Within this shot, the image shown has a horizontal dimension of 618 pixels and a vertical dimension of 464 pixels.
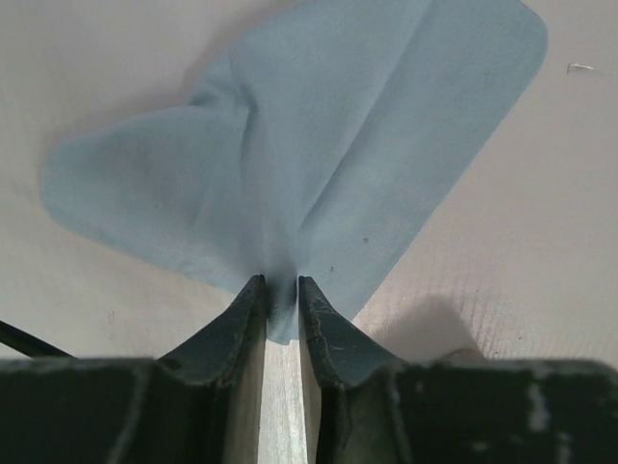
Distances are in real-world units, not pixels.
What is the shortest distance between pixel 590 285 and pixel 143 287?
176 millimetres

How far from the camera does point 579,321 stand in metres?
0.178

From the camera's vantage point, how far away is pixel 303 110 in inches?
5.18

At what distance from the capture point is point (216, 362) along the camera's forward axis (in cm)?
7.3

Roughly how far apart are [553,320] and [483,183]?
0.073m

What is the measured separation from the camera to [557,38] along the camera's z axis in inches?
5.08

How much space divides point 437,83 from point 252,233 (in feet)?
0.256

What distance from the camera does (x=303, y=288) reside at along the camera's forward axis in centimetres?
12.6

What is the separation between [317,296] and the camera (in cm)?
11.9

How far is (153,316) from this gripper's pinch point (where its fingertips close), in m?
0.056

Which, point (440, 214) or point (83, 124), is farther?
point (440, 214)

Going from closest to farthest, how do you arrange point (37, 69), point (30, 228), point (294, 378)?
point (37, 69)
point (30, 228)
point (294, 378)

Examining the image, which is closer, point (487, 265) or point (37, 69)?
point (37, 69)

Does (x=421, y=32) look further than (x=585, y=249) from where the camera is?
No

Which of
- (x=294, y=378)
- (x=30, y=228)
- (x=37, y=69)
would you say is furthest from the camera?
(x=294, y=378)

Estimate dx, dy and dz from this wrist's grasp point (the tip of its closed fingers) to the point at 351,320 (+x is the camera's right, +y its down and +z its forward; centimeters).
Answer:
(2.7, 1.7, 2.0)

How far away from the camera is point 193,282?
0.515 feet

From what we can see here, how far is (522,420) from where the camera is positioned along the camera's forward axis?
0.102 ft

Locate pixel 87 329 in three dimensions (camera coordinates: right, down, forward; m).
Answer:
(-0.090, 0.039, 0.163)

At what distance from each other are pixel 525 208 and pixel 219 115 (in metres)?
0.112

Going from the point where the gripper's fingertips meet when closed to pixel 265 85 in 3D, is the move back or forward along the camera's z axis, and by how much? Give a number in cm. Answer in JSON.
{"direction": "back", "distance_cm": 2.2}

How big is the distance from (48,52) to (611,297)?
0.728ft

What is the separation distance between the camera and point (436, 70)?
0.428 feet

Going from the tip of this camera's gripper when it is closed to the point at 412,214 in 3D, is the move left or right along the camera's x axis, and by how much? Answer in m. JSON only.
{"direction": "right", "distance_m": 0.047}

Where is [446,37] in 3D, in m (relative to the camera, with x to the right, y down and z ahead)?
(0.041, -0.058, 0.127)

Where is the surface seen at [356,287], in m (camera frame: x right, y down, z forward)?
(0.018, 0.022, 0.163)

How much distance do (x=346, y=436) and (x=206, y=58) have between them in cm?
11.1
